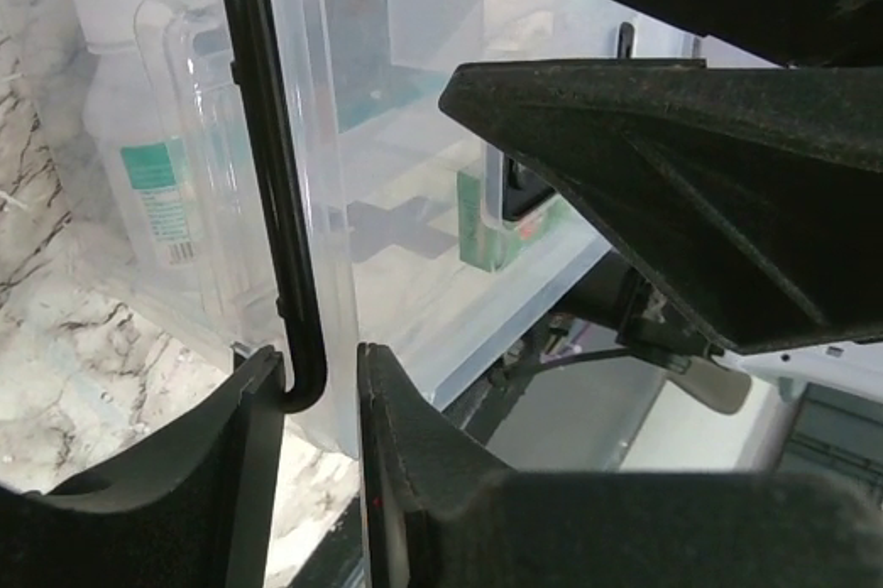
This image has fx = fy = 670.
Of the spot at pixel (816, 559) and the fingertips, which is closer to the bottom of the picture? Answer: the spot at pixel (816, 559)
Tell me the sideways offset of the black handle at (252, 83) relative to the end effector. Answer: 0.8 cm to the left
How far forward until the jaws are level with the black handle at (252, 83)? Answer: 0.9 cm
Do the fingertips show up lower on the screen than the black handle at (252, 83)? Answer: yes
